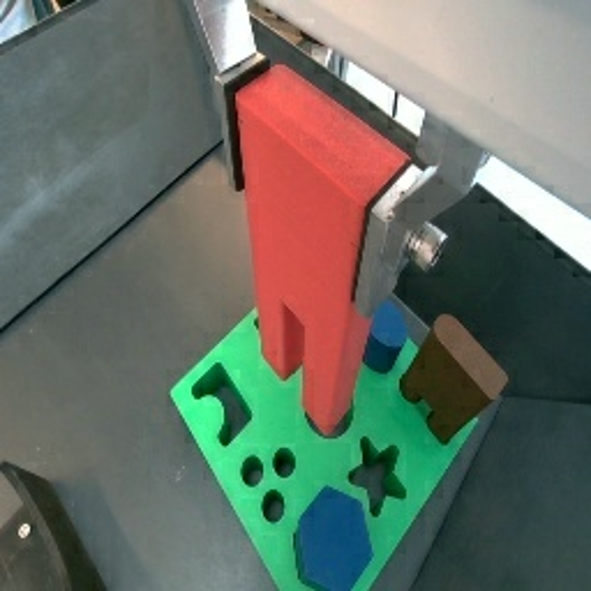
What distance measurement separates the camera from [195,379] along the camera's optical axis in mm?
383

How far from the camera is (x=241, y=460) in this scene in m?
0.352

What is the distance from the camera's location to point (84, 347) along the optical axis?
1.471ft

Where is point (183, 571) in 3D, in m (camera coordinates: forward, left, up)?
(0.357, 0.105, -0.207)

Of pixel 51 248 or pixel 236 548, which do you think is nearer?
pixel 236 548

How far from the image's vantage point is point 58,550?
31.2 cm

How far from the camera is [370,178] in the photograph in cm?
10.8

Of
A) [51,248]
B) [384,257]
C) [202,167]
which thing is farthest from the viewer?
[202,167]

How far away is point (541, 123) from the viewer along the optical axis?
0.062 metres

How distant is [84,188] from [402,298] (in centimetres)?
44.8

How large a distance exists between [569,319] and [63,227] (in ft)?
1.959

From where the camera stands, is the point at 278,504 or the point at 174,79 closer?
the point at 278,504

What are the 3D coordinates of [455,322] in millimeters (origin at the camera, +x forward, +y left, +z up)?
(302, -141, -17)

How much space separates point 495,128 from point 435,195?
2.9 centimetres

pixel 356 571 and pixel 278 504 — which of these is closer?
pixel 356 571

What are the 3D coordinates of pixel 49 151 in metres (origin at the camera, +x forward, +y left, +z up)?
(0.469, 0.315, 0.143)

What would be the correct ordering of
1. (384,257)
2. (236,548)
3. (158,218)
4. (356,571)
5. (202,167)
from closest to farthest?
1. (384,257)
2. (356,571)
3. (236,548)
4. (158,218)
5. (202,167)

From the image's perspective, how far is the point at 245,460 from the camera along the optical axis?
0.355m

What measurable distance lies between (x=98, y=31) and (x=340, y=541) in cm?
55.9

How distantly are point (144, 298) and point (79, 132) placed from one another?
0.194 m

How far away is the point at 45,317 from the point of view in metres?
0.463

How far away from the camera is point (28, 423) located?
41.0 cm

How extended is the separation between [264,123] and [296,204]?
24 millimetres
